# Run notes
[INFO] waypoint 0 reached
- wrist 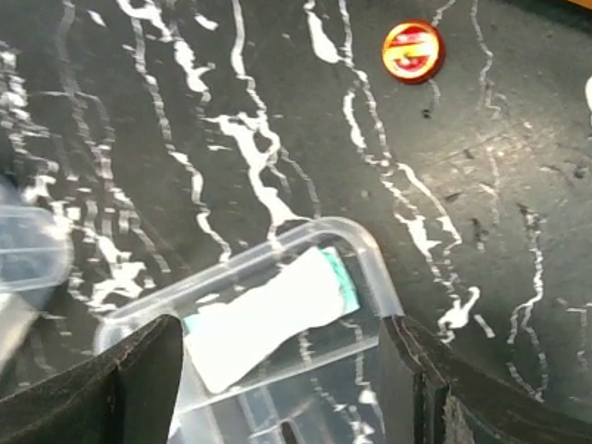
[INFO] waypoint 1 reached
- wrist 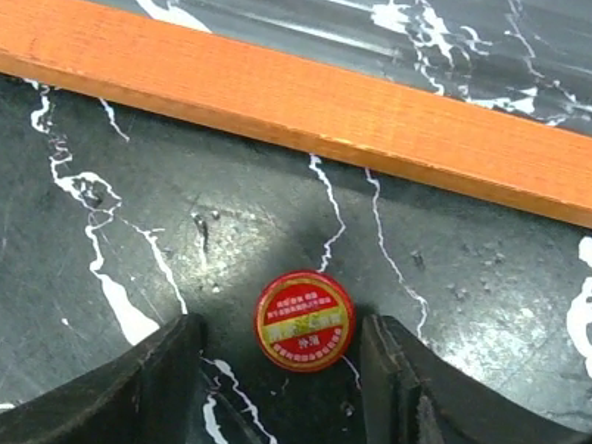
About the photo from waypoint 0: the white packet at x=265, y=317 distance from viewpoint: 0.287 meters
